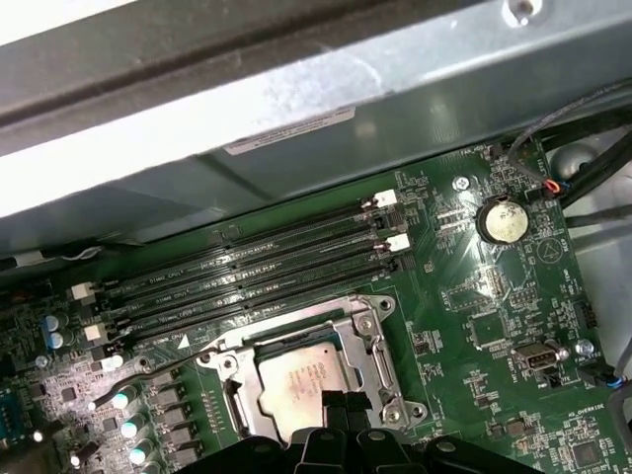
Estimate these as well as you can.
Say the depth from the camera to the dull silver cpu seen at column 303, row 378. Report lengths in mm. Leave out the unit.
187

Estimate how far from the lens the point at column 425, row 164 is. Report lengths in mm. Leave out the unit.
192

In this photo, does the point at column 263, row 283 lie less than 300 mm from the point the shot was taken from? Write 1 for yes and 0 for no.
1

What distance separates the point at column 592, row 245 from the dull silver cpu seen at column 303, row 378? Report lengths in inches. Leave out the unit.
6.5

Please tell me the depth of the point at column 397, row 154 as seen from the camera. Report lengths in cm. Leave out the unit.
16.5

